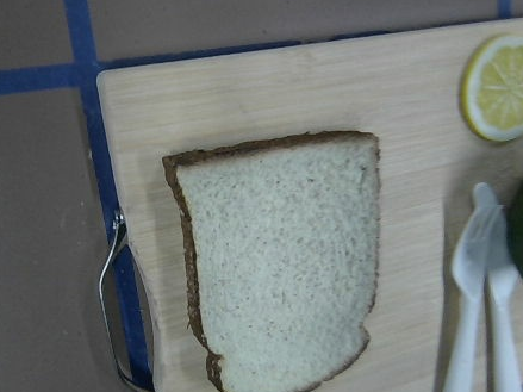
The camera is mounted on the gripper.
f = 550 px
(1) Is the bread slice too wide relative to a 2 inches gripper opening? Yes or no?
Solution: yes
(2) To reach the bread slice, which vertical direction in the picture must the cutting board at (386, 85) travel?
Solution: down
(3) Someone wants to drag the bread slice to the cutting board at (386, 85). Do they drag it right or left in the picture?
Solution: right
